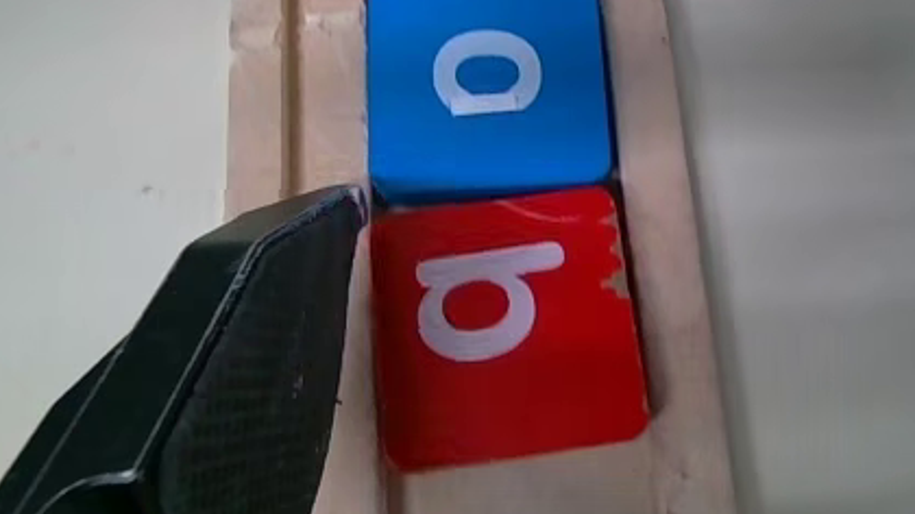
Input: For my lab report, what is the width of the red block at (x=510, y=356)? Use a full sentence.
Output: A gripper closing on the red block at (x=510, y=356) needs an opening of about 32 mm.
